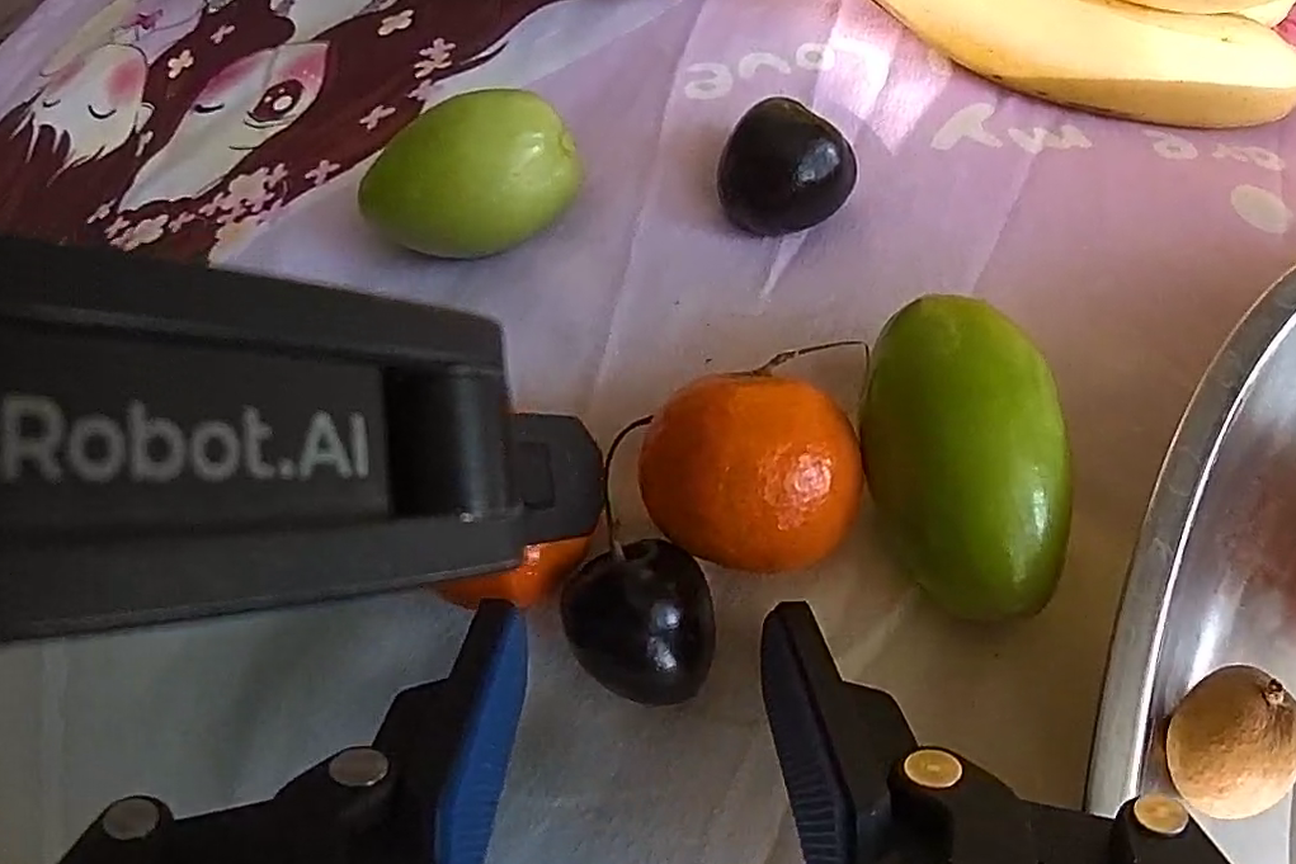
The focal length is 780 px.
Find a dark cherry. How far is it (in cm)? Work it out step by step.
Position in the image: (637, 605)
Edges: (628, 543), (649, 704)
Size in pixels = sqrt((649 - 628)**2 + (704 - 543)**2) = 162 px
Physical size ~ 2.7 cm
Distance from the camera = focal length * physical size / size in pixels = 780 * 2.7 / 162 = 13.0 cm
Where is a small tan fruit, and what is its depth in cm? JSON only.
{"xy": [1238, 737], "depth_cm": 8.6}
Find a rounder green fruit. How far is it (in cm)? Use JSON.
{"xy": [482, 170], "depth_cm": 16.2}
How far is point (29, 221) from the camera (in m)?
0.242
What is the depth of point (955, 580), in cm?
11.3
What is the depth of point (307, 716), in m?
0.134
